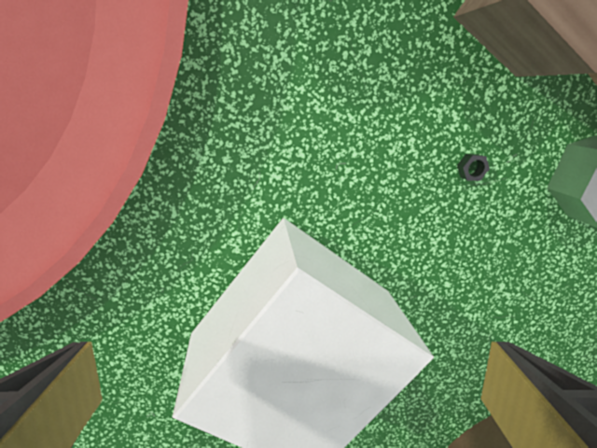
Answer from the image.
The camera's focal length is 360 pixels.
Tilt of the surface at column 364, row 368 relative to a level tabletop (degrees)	0
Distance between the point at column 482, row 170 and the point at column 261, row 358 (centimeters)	11
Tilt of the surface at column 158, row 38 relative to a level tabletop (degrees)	44
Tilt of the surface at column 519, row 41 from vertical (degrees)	0
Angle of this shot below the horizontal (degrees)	68
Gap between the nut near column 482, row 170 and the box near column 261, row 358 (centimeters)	5
